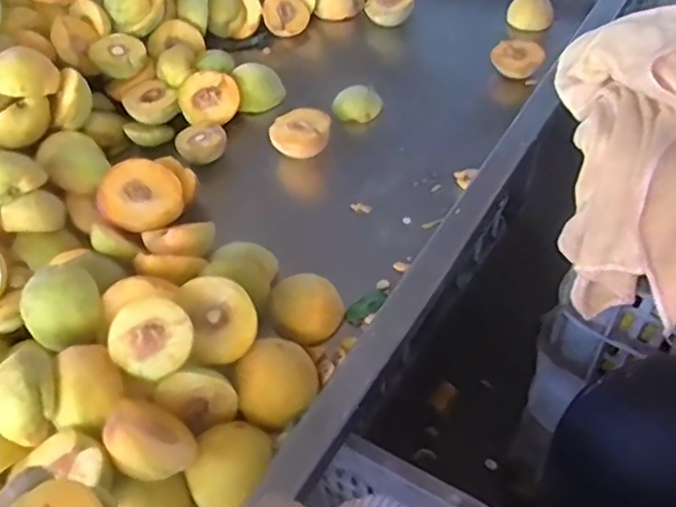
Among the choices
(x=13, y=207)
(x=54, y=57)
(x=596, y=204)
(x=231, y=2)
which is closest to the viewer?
(x=596, y=204)

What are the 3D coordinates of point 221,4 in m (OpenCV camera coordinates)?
(-0.146, -0.312, 0.813)

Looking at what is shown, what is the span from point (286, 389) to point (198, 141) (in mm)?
302

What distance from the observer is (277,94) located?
0.734 meters

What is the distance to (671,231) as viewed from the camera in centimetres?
41.7

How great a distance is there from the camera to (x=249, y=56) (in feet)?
2.616

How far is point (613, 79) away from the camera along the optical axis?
45.3 centimetres

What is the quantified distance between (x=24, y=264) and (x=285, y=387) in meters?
0.257

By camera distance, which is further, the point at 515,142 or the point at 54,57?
the point at 54,57

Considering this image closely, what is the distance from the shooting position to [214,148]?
2.147 feet

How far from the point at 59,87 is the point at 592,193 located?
0.508 metres

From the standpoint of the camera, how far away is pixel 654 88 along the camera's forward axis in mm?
419

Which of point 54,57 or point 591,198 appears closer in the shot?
point 591,198

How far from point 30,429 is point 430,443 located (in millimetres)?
625

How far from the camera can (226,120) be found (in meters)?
0.695

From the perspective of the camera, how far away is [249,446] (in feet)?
1.431

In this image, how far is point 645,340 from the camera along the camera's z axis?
0.568m

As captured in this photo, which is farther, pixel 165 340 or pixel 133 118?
pixel 133 118

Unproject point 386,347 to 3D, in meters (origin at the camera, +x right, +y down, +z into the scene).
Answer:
(0.034, 0.066, 0.455)

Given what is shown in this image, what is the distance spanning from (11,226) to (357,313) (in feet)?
0.984

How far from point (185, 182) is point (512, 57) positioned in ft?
1.256

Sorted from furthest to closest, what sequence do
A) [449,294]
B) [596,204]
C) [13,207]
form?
[449,294] > [13,207] > [596,204]

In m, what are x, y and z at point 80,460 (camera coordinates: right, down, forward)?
(-0.158, 0.128, 0.398)
